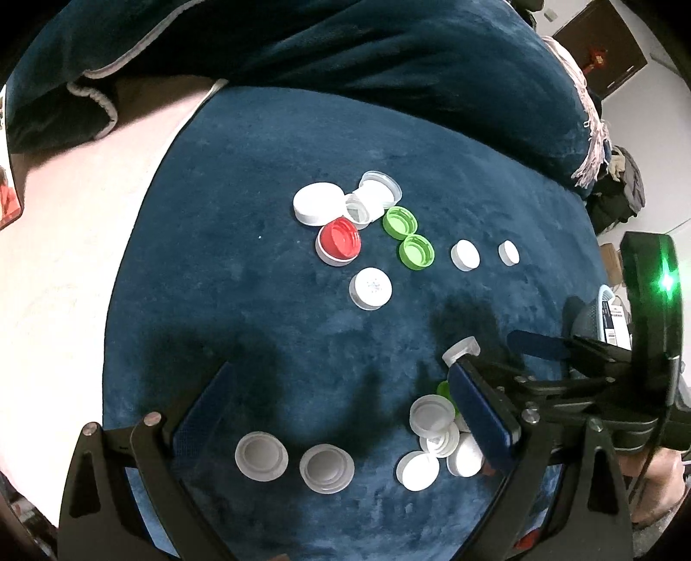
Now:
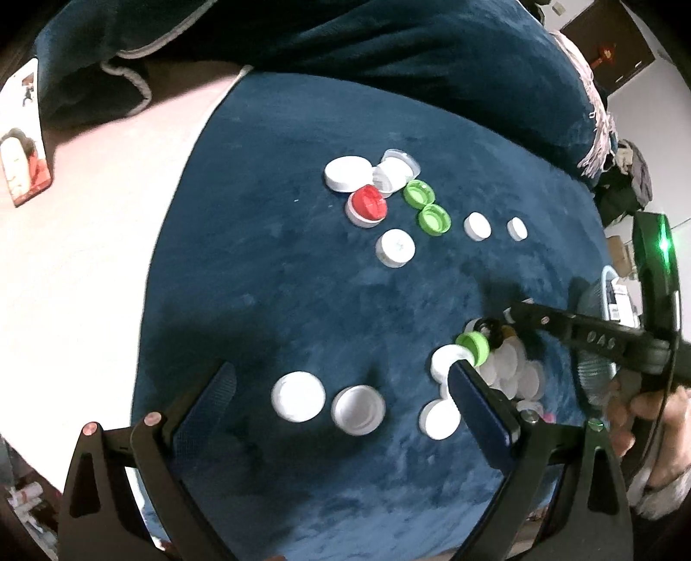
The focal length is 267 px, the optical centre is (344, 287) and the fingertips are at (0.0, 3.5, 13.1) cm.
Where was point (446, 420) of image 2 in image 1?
[424, 472]
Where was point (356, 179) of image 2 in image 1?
[327, 211]
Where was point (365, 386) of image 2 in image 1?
[333, 445]
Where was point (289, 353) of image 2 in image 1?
[251, 410]
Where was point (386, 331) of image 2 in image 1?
[358, 383]
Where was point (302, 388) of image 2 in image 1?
[265, 448]
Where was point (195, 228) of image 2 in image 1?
[152, 271]
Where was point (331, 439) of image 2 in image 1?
[299, 493]
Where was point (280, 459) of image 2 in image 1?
[249, 510]
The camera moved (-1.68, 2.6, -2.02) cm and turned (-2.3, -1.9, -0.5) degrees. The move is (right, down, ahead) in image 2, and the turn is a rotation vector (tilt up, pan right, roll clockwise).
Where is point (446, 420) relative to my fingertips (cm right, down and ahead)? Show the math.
In image 1: (424, 472)
Lens distortion: too large to triangulate
Depth by eye ≈ 17.8 cm
Right of the camera ≈ 7.9 cm
Down from the camera ≈ 10.4 cm
From the fingertips = (right, down, depth) - fingertips = (7.9, 10.4, 17.8) - (0.0, 3.5, 13.1) = (7.9, 6.9, 4.7) cm
Would the fingertips close on that exact spot? no
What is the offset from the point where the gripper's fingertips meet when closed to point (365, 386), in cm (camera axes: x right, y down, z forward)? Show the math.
In image 1: (333, 445)
Lens distortion: too large to triangulate
Depth by eye ≈ 16.9 cm
Right of the camera ≈ 1.4 cm
Down from the camera ≈ 6.6 cm
From the fingertips = (right, down, depth) - fingertips = (1.4, 6.6, 16.9) - (0.0, 3.5, 13.1) = (1.4, 3.1, 3.8) cm
Would the fingertips close on that exact spot? no
